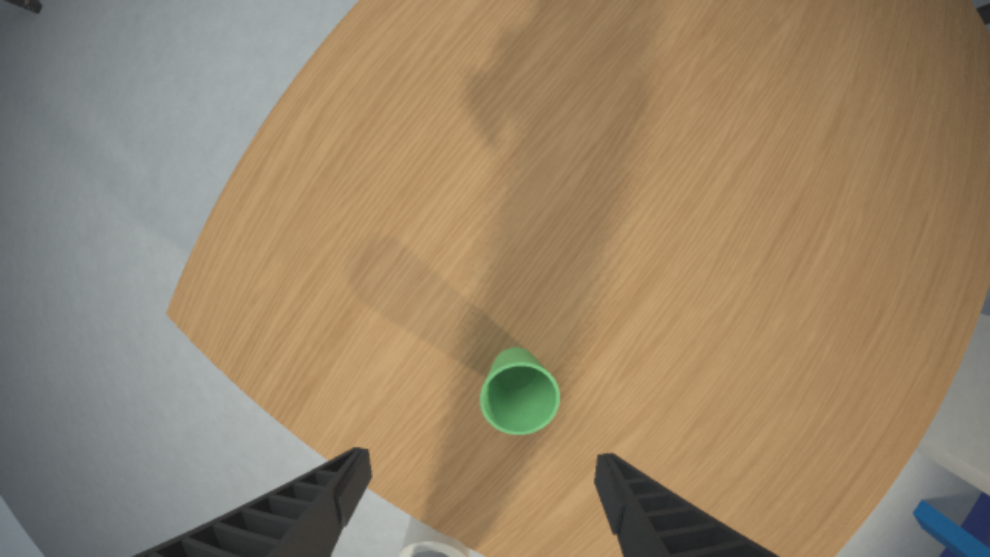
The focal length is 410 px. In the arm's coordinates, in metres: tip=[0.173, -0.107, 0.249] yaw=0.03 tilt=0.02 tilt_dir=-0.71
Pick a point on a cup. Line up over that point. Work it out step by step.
Cup: at (518, 393)
Going straight down, the gripper lands at: (490, 302)
Error right in the image ≈ 0.028 m
Error up in the image ≈ -0.090 m
Image right, in the arm's axes = (cos(yaw), sin(yaw)) = (cos(0.03), sin(0.03)) = (1.000, 0.030)
Image up, in the arm's axes = (-sin(yaw), cos(yaw)) = (-0.030, 1.000)
Move = error right × image right + error up × image up = 0.028 × (1.000, 0.030) + (-0.090) × (-0.030, 1.000) = (0.031, -0.089) m
Goal = tip + move = (0.173, -0.107) + (0.031, -0.089) = (0.204, -0.196) m
Length of the move = √(0.031² + (-0.089)²) = 0.094 m
Lined up before moving (within 0.02 m)? 0.094 ≥ 0.02, so no
